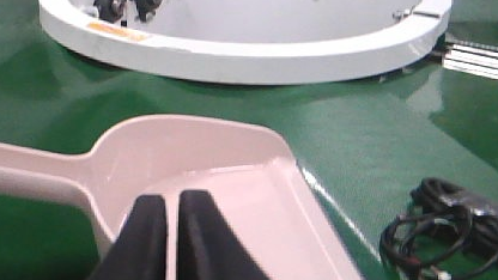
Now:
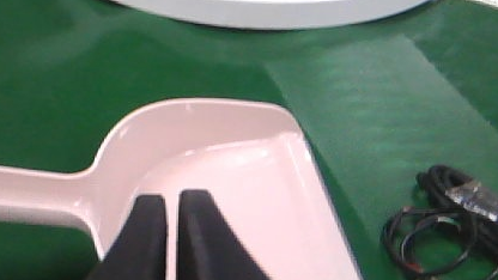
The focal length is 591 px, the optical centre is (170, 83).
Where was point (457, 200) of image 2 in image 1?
[451, 203]
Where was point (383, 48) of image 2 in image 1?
[369, 99]
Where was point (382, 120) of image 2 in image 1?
[373, 152]
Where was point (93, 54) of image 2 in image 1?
[90, 104]
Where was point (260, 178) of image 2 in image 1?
[255, 196]
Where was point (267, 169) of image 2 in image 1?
[262, 188]
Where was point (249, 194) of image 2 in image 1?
[245, 208]
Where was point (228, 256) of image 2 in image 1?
on the gripper
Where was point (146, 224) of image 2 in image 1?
on the gripper
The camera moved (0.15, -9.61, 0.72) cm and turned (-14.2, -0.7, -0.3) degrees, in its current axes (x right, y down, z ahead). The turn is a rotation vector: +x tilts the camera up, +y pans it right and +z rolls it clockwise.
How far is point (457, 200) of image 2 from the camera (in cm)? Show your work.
In image 1: (451, 203)
Lens distortion: small
Corrected for the turn = (451, 203) rotated by (14.2, 0.7, 0.3) degrees = (454, 57)
Parallax in y = 57 − 200 = -143 px
Pixels from centre = 57 − 83 = -26 px
Depth = (focal length × move down − pixels from centre × move ahead) / parallax = (591 × (-9.61) − (-26) × 0.72) / (-143) = (-5679.51 − (-18.72)) / (-143) = -5660.79 / (-143) = 39.6 cm
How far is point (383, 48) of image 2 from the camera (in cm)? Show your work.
In image 1: (369, 99)
Lens distortion: small
Corrected for the turn = (369, 99) rotated by (14.2, 0.7, 0.3) degrees = (382, -49)
Parallax in y = -49 − 48 = -97 px
Pixels from centre = -49 − 83 = -132 px
Depth = (focal length × move down − pixels from centre × move ahead) / parallax = (591 × (-9.61) − (-132) × 0.72) / (-97) = (-5679.51 − (-95.04)) / (-97) = -5584.47 / (-97) = 57.6 cm
